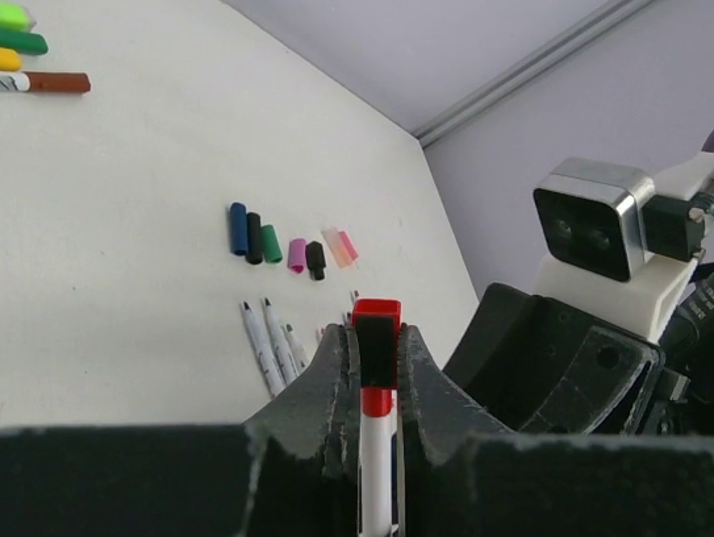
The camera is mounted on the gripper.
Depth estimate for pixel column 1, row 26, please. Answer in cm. Looks like 30.9 cm.
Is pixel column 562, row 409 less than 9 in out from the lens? yes
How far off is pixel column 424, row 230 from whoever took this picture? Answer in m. I'd estimate 0.698 m.
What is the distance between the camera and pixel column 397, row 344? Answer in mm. Roughly 135 mm from the viewpoint.
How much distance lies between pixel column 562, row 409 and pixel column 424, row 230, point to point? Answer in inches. Around 21.0 in.
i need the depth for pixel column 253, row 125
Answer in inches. It's about 19.0 in away.
